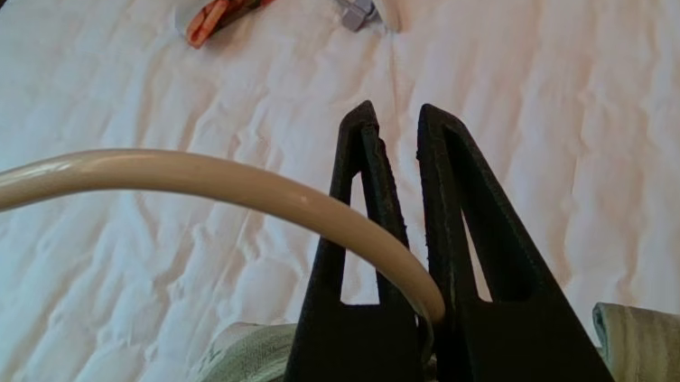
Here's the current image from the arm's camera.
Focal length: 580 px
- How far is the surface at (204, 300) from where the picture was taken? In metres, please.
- Approximately 0.632 metres.
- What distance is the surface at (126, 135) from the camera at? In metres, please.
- 0.758 metres, roughly.
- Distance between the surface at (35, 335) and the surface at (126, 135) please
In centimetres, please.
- It comes to 25.6 centimetres.
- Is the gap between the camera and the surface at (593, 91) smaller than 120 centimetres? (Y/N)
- Y
